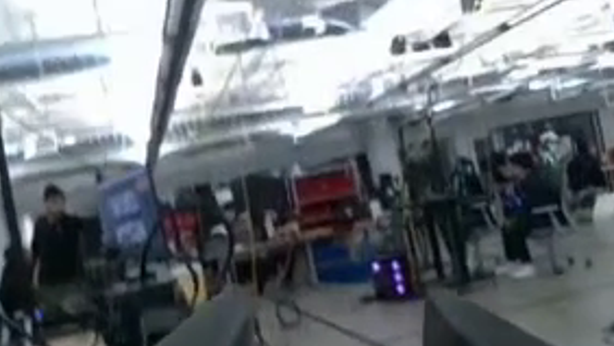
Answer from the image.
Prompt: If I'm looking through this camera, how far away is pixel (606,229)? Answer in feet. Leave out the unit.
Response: 18.5

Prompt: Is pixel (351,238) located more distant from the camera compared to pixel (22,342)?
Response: yes

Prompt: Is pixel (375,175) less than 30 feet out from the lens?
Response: yes

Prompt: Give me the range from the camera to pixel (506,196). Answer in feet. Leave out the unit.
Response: 18.9

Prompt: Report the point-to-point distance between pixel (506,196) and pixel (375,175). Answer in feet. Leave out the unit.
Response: 3.5

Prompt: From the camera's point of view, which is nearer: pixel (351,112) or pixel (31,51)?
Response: pixel (31,51)

